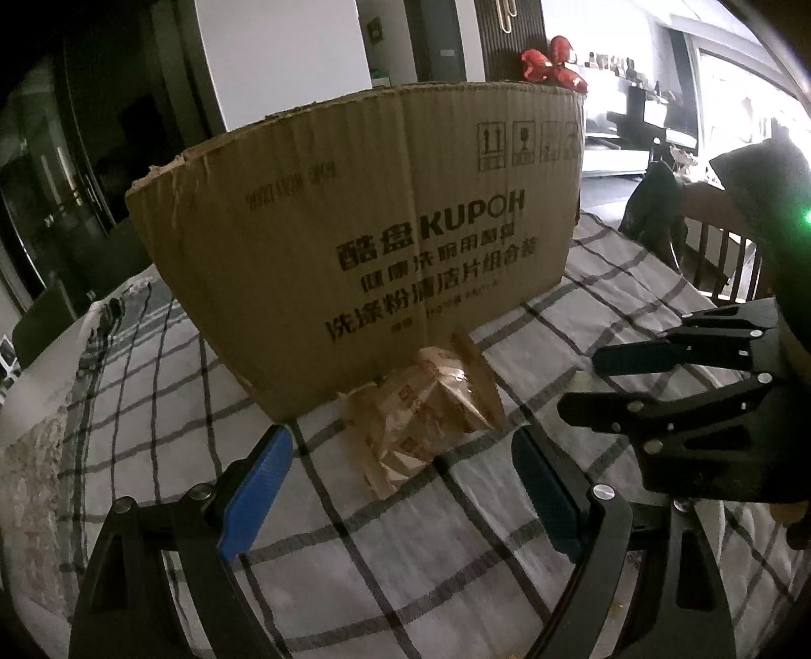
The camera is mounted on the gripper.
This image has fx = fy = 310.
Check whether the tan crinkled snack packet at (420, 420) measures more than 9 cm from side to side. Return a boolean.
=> False
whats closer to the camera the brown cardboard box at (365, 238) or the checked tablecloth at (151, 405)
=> It looks like the brown cardboard box is nearer.
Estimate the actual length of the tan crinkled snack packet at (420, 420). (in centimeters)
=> I make the tan crinkled snack packet at (420, 420) about 7.8 cm.
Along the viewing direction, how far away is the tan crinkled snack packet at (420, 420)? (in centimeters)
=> Roughly 13.3 cm.
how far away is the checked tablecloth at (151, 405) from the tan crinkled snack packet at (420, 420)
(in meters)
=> It's about 0.229 m.
